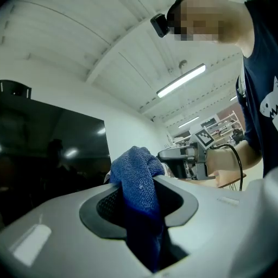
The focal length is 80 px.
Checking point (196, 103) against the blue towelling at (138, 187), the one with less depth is the blue towelling at (138, 187).
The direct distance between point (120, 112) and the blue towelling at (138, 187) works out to 1.68 meters.
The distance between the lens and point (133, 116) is 2.01 meters.
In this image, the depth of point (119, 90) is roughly 1.62 meters.
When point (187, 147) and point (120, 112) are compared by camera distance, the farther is point (120, 112).
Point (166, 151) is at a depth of 0.23 meters.
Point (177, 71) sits 1.46 meters from the camera.
